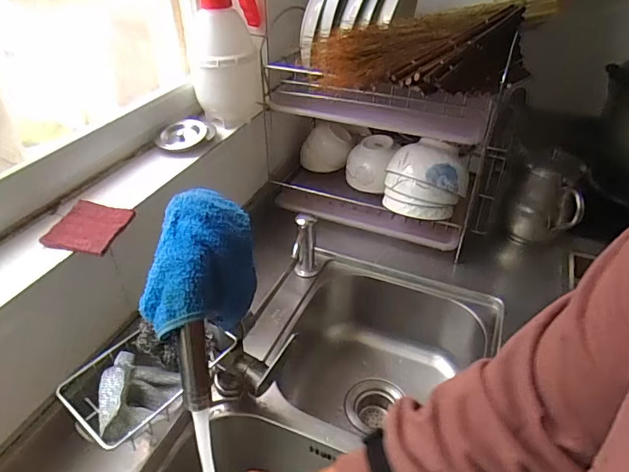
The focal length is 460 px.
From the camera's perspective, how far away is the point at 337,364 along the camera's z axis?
0.850m

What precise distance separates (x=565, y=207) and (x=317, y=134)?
47.4 cm

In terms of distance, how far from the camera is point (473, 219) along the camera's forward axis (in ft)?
2.608

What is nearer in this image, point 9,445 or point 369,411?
point 9,445

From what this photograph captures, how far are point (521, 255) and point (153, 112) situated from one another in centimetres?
71.5

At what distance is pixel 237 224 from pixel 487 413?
25.0 centimetres

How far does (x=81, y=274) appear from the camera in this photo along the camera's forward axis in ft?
1.942

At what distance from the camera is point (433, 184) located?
2.540ft

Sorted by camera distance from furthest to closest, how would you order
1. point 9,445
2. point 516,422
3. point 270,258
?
point 270,258 > point 9,445 > point 516,422

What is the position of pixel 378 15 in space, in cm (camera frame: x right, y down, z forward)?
(9.6, -33.4, 70.1)

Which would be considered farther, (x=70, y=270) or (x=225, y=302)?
(x=70, y=270)

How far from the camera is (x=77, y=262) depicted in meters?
0.586

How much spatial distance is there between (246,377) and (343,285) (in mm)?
304

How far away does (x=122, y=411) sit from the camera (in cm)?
49.0

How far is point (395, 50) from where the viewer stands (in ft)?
2.182

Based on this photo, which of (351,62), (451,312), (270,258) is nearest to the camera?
(351,62)

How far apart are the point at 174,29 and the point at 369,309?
2.011 feet

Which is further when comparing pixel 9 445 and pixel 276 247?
pixel 276 247

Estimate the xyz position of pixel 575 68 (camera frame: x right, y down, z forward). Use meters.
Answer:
(0.579, -0.371, 1.036)

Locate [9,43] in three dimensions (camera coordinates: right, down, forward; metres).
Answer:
(-0.738, -0.467, 1.095)

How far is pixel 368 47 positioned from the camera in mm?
644

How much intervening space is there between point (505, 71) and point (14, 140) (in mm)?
663

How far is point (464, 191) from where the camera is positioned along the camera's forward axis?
79.2 cm
